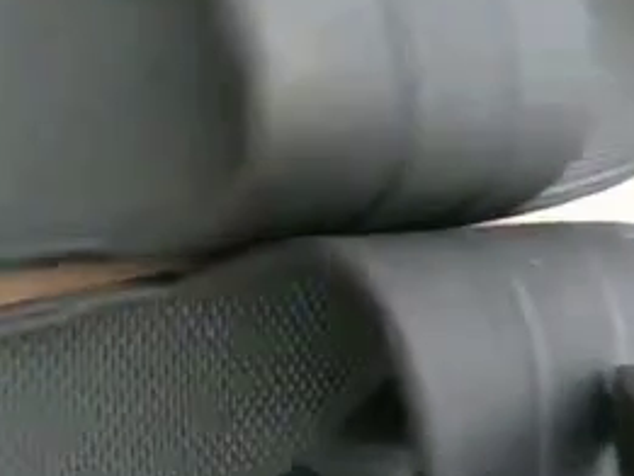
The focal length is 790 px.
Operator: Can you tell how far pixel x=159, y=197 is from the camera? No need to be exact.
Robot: 11 cm.
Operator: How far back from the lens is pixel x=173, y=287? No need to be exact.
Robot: 11 cm.
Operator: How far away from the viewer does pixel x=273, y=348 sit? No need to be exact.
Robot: 10 cm.
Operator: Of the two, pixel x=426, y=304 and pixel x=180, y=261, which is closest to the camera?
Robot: Pixel x=426, y=304.
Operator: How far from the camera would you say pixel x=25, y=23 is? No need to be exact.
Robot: 11 cm.
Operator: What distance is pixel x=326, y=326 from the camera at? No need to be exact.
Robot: 10 cm.
